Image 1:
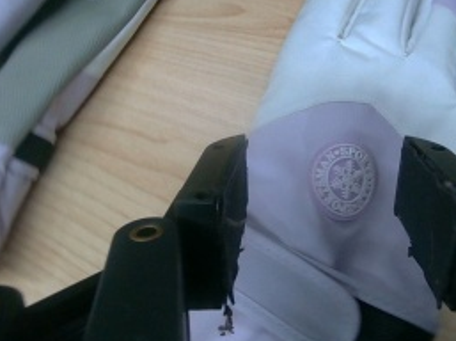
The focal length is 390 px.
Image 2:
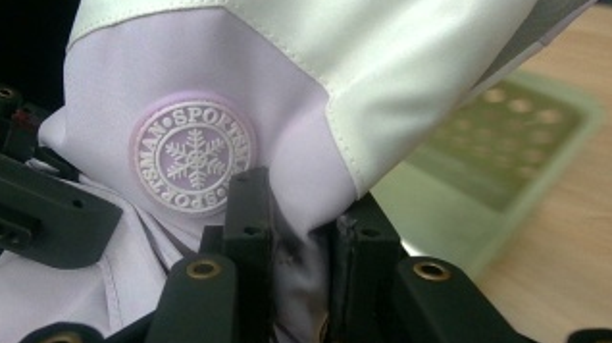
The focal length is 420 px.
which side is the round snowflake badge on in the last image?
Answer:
Left
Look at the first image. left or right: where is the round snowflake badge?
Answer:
Right
